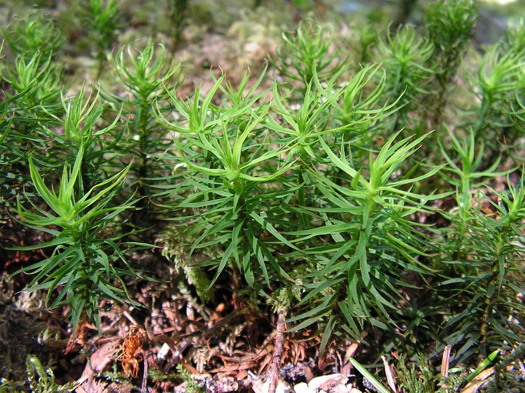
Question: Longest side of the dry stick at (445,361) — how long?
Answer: 10 millimetres

